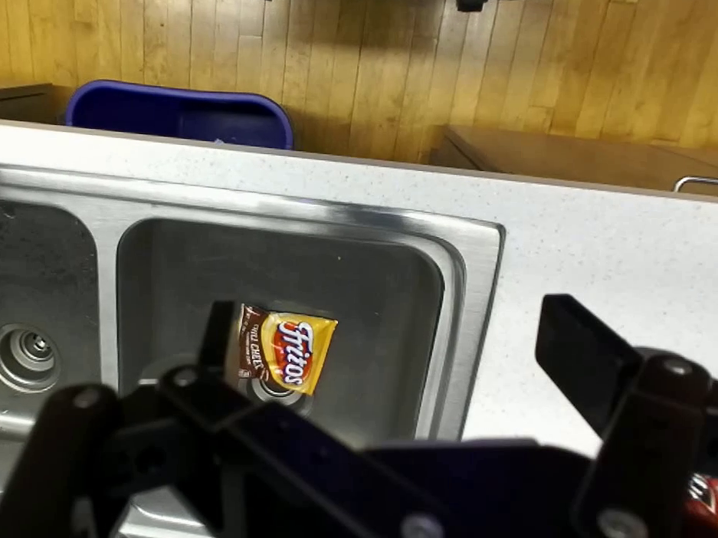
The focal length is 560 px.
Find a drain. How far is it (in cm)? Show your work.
Position in the image: (23, 349)
Opposite edges: (25, 325), (25, 392)
Size in the image = 392 - 325 = 67 px
Actual size ≈ 10.7 cm
Distance = focal length × actual size / size in the image = 560 × 10.7 / 67 = 89.4 cm
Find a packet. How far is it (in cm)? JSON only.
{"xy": [282, 337], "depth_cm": 76.9}
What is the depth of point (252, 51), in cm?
135.7
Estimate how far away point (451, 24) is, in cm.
128.2
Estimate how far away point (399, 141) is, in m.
1.390
